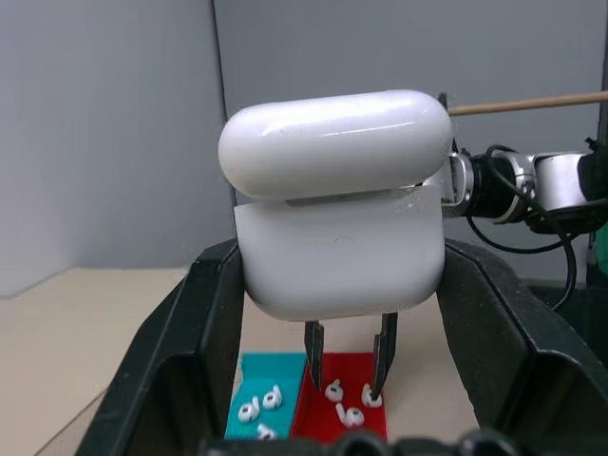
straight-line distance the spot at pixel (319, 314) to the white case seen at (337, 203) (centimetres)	3
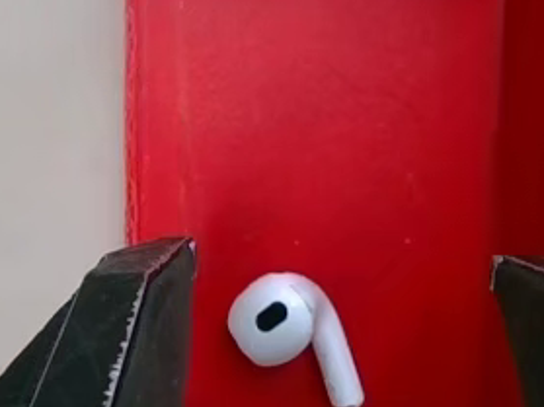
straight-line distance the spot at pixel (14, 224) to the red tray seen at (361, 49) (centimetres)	7
